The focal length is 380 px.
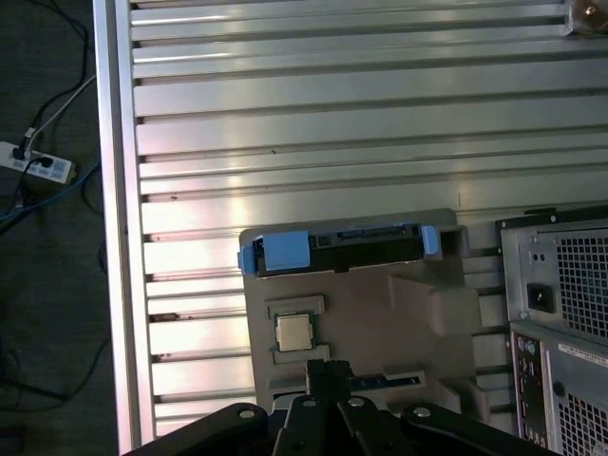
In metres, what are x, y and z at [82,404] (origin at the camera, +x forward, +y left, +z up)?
(1.176, 0.696, -0.539)

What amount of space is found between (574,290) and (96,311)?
1258 mm

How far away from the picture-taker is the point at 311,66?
0.385 meters

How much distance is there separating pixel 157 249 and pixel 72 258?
3.295 ft

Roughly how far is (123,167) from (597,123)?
493mm

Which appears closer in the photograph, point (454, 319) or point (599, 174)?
point (454, 319)

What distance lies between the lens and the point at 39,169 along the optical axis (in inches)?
46.00

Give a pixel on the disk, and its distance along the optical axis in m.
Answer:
(332, 249), 0.223 m

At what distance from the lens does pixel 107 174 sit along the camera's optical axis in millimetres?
374

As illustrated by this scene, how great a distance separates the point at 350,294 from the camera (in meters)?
0.368

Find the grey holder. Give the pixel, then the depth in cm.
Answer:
[380, 304], 36.9 cm

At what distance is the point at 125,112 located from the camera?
37.8cm

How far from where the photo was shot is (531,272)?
0.352 m

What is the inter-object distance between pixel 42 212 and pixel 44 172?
127 mm

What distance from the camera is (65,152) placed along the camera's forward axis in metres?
1.207

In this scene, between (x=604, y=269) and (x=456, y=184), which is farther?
(x=456, y=184)

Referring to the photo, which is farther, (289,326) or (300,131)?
(300,131)

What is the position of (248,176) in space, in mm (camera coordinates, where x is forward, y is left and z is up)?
(380, 54, 58)

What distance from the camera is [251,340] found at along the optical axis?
365 mm
